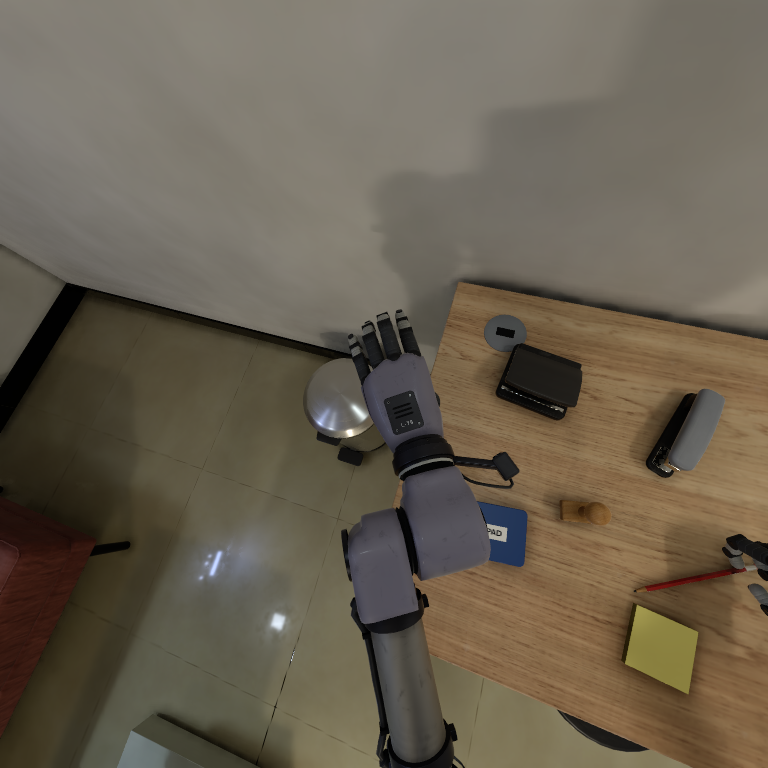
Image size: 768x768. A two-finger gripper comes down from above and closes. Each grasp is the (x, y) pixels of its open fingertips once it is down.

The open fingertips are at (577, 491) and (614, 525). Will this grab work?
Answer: Yes

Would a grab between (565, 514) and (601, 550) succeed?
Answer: No

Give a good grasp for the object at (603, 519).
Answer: [[590, 494], [593, 532]]

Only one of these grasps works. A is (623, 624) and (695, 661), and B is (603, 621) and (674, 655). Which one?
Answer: A

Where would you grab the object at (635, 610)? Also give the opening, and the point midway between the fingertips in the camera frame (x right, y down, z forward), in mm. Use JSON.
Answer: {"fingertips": [[622, 628], [695, 662]], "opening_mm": 90, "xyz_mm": [372, 354, 473]}

